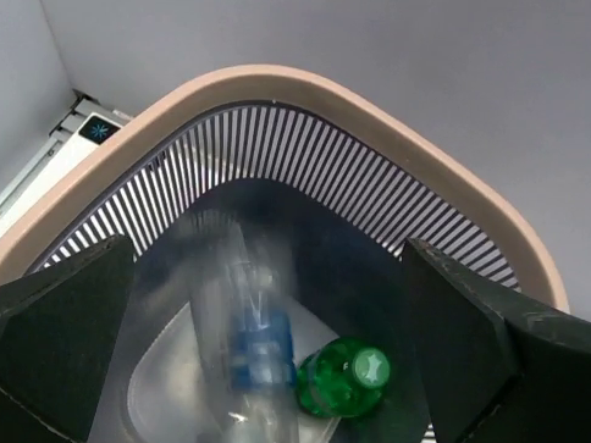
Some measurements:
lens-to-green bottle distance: 36 cm.
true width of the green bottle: 6 cm.
